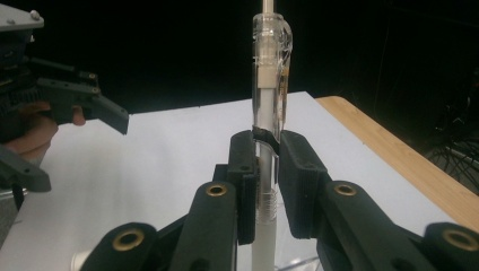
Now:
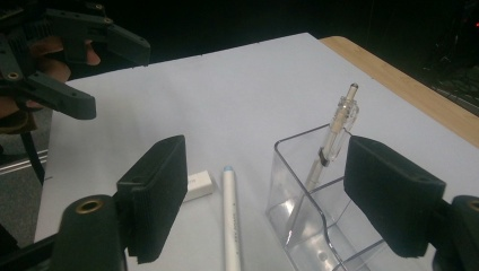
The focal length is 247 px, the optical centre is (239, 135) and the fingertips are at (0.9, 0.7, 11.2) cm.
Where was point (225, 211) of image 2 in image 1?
out of view
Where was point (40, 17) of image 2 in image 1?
[29, 85]
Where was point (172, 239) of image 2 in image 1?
out of view
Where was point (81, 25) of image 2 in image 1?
[69, 93]
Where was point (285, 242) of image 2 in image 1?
out of view
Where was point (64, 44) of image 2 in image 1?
[53, 107]
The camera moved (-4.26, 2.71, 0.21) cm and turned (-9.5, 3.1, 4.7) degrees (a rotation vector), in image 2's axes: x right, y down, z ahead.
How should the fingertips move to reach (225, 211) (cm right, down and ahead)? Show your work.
In image 1: out of view, so can't triangulate
Depth ≈ 24.3 cm
Right of the camera = (x - centre x) · depth / focal length = (225 - 239) · 24.3 / 247 = -1.4 cm
Down from the camera = (y - centre y) · depth / focal length = (211 - 135) · 24.3 / 247 = 7.5 cm
From the fingertips = (right, down, depth) - fingertips = (-1.4, 7.5, 24.3) - (0.9, 0.7, 11.2) = (-2.3, 6.8, 13.1) cm
Between the fingers? no
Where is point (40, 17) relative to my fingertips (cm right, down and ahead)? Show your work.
In image 1: (29, 85)
Lens distortion: small
With the camera's turn undone = (29, 85) rotated by (9.5, -3.1, -4.7) degrees = (-11, 57)
Shift in x = -11 - 40 = -51 px
Pixels from centre = -11 - 239 = -250 px
Depth = (focal length · move right - pixels from centre · move ahead) / shift = (247 · (-4.26) - (-250) · 0.21) / (-51) = (-1052.22 - (-52.5)) / (-51) = -999.72 / (-51) = 19.6 cm
Right of the camera ≈ -16.0 cm
Down from the camera ≈ -9.5 cm
From the fingertips = (right, down, depth) - fingertips = (-16.0, -9.5, 19.6) - (0.9, 0.7, 11.2) = (-16.9, -10.2, 8.4) cm
Between the fingers? no
